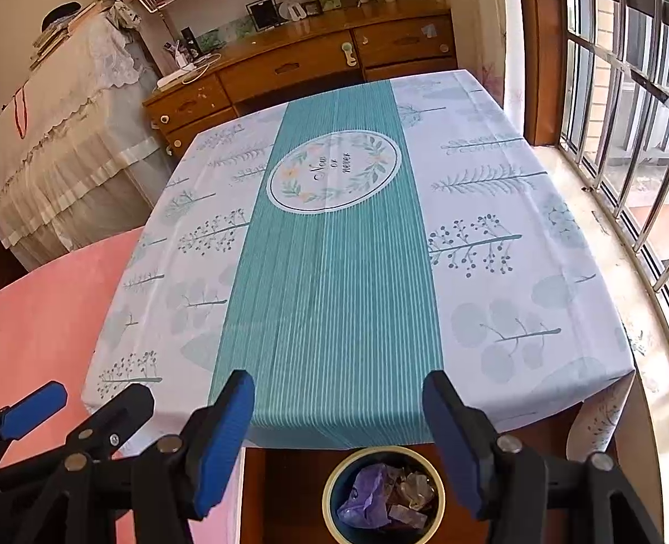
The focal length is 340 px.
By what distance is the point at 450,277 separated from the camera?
32.3 centimetres

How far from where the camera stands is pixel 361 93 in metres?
0.630

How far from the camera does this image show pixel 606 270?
606mm

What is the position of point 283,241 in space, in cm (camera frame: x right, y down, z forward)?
(-6.3, -3.8, 41.9)

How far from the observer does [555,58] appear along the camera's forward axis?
671 millimetres

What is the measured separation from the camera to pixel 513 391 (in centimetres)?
24.2

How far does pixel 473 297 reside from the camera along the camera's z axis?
0.996 ft

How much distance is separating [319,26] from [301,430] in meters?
1.232

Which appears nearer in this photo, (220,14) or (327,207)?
(327,207)

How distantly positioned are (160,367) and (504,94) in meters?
0.974

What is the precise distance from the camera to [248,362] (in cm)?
32.9

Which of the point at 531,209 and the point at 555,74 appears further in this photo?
the point at 555,74

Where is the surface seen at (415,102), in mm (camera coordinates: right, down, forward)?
(146, -311, 556)

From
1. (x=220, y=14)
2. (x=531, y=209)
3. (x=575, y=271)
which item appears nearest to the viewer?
(x=575, y=271)

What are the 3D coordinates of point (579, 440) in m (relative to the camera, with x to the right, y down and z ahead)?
(0.311, 0.209, 0.310)

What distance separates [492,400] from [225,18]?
5.683ft

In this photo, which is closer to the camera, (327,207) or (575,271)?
(575,271)

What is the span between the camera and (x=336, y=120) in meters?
0.580

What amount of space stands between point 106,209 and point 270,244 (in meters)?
1.381

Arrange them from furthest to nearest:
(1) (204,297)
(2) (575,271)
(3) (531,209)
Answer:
1. (1) (204,297)
2. (3) (531,209)
3. (2) (575,271)

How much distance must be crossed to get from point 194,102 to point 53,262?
792 mm

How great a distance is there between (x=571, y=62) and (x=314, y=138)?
793 mm

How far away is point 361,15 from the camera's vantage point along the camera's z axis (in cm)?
97.0
